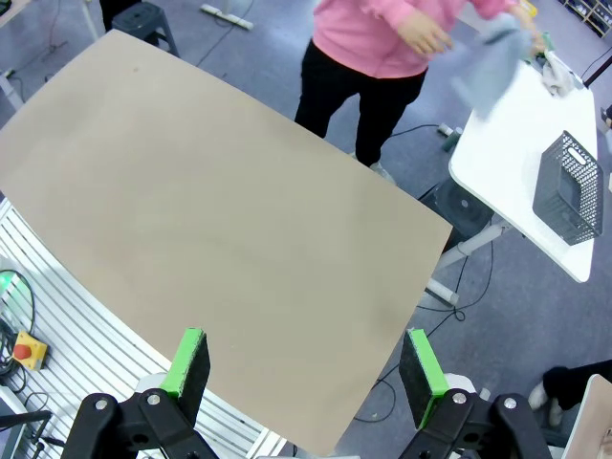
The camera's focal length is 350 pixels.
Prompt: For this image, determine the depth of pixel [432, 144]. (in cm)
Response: It's 200.1 cm away.

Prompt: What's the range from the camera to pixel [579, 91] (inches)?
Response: The camera is 47.3 in from pixel [579, 91].

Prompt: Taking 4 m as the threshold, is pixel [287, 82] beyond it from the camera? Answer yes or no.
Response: No

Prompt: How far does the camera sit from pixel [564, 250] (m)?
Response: Around 0.851 m.

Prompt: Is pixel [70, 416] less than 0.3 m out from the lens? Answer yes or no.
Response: No

